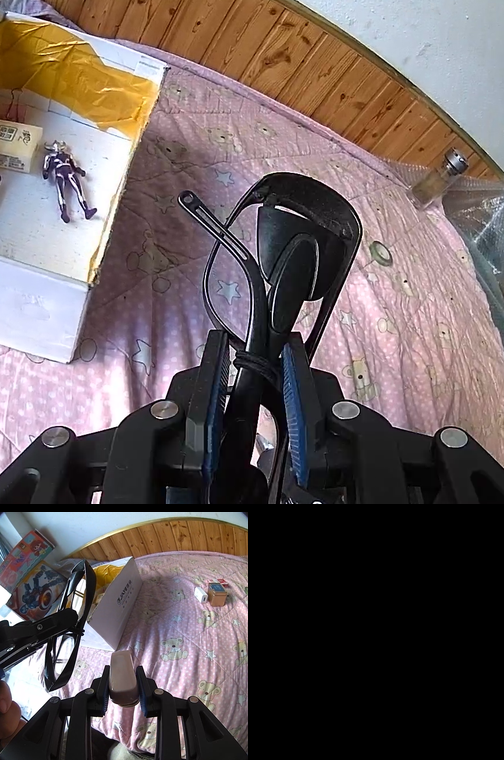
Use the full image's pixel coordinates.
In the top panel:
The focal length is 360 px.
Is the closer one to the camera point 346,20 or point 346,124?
point 346,20

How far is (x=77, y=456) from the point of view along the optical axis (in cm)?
6.4

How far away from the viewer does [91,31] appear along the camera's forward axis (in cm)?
56.4

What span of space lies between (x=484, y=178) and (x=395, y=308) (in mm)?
684

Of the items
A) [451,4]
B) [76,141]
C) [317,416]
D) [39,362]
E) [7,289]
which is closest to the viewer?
[317,416]

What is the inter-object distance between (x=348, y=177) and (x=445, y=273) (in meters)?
0.31

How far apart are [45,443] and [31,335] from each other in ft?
0.59

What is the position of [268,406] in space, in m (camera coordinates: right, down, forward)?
(0.005, 0.050, 0.108)

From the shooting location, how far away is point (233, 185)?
49.2cm

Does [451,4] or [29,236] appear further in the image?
[451,4]

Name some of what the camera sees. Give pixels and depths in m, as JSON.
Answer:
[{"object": "small carton", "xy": [5, 146], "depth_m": 0.295}]

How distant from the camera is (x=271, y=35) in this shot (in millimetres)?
612

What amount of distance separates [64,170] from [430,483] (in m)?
0.39

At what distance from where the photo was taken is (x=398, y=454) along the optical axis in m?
0.06

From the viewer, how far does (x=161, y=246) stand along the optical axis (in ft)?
1.20

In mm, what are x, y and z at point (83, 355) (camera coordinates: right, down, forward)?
(-135, 83, 257)

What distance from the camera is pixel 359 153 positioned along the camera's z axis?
809 mm

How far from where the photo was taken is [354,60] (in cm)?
65.4
